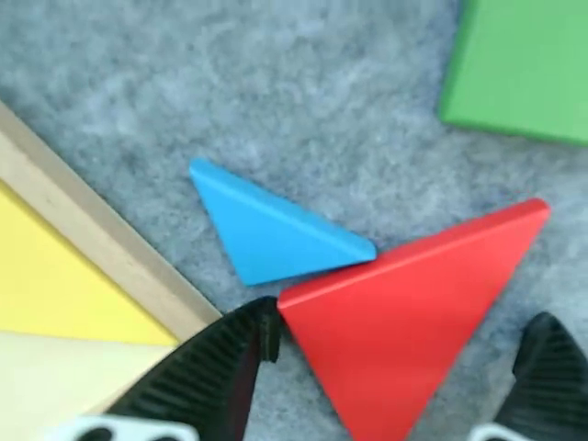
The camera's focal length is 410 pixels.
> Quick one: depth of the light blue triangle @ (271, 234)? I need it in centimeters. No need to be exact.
11 centimeters
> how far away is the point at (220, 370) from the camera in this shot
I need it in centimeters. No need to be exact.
9 centimeters
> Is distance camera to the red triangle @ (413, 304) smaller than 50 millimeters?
no
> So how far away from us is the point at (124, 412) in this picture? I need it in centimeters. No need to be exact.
8 centimeters
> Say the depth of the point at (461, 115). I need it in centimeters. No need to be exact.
9 centimeters
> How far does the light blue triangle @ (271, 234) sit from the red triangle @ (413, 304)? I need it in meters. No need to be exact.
0.04 meters
